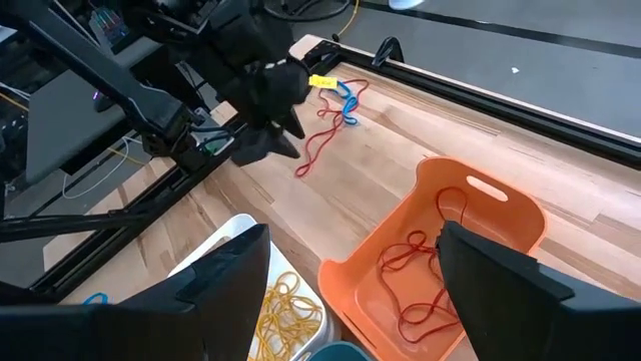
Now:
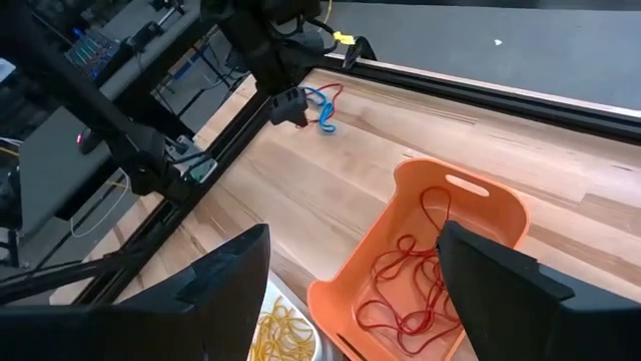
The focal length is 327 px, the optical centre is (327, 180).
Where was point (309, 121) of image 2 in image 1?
[331, 111]
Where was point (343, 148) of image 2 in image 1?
[362, 141]
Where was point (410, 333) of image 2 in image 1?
[411, 322]
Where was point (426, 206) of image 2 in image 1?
[441, 205]
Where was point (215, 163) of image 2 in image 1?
[232, 139]
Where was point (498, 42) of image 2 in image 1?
[515, 70]
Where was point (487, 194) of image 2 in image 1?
[506, 198]
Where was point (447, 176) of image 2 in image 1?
[468, 178]
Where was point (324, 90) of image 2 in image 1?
[349, 84]
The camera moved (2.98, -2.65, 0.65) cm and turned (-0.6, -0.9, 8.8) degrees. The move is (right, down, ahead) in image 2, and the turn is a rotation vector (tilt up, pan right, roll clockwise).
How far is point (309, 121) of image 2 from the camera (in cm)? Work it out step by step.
Same point in image 1: (331, 111)
Lens distortion: small
With the camera's turn undone = (331, 111) rotated by (0.6, 0.9, -8.8) degrees = (325, 107)
Shift in x = 325 - 309 = 16 px
Pixels from centre = 325 - 327 = -2 px
Depth = (focal length * move right - pixels from centre * move ahead) / shift = (327 * 2.98 - (-2) * 0.65) / 16 = (974.46 - (-1.3)) / 16 = 975.76 / 16 = 61.0 cm
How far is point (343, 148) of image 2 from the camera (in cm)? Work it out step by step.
Same point in image 1: (362, 141)
Lens distortion: small
With the camera's turn undone = (362, 141) rotated by (0.6, 0.9, -8.8) degrees = (361, 132)
Shift in x = 361 - 343 = 18 px
Pixels from centre = 361 - 327 = 34 px
Depth = (focal length * move right - pixels from centre * move ahead) / shift = (327 * 2.98 - 34 * 0.65) / 18 = (974.46 - 22.1) / 18 = 952.36 / 18 = 52.9 cm
